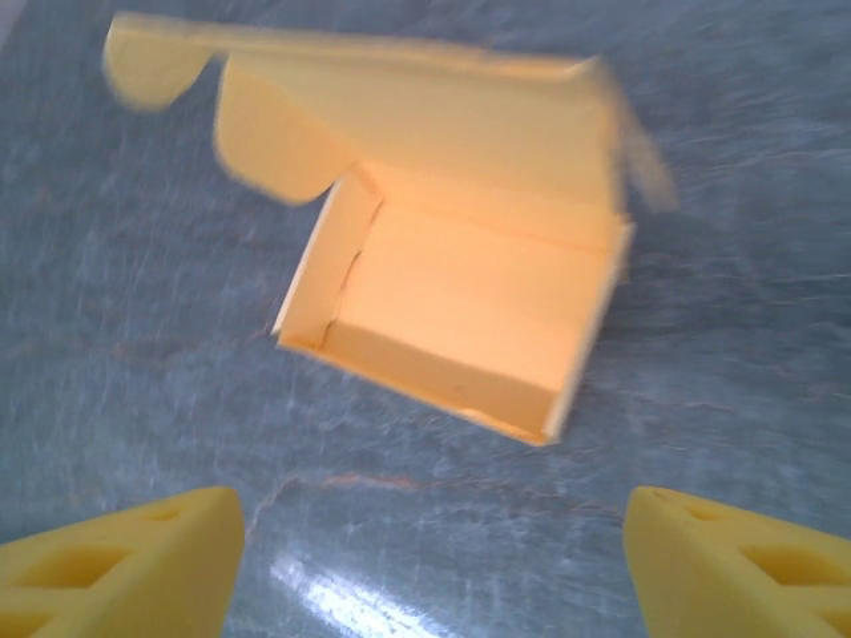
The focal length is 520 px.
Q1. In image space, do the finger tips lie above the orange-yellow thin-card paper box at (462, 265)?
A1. No

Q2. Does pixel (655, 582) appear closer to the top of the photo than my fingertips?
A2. No

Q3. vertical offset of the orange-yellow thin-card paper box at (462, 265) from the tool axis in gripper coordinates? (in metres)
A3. 0.030 m down

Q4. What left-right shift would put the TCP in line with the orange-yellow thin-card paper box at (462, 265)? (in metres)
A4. 0.017 m to the right

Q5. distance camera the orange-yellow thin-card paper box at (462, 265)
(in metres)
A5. About 0.291 m

